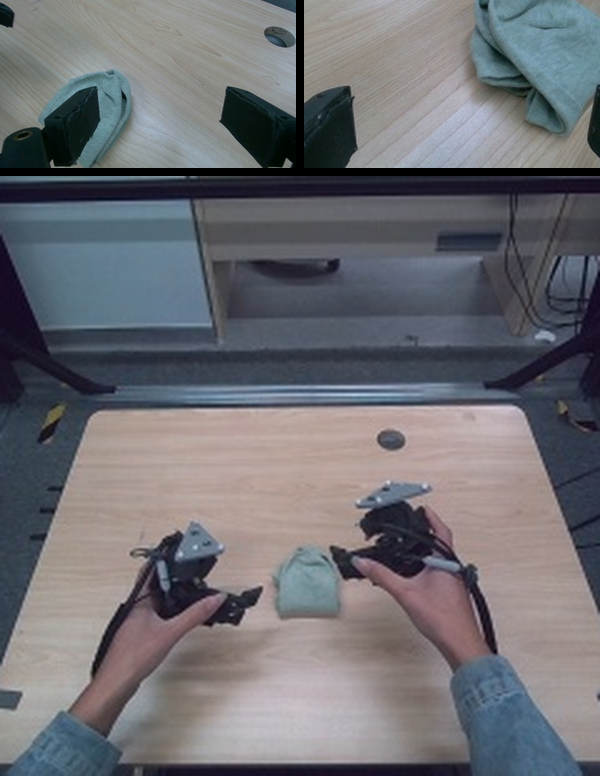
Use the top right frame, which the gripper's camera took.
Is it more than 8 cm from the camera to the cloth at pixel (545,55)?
Yes.

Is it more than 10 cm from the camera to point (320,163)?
No.

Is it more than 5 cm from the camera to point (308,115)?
Yes.

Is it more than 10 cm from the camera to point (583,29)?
Yes.

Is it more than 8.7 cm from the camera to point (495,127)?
Yes.

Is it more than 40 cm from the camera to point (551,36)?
No.

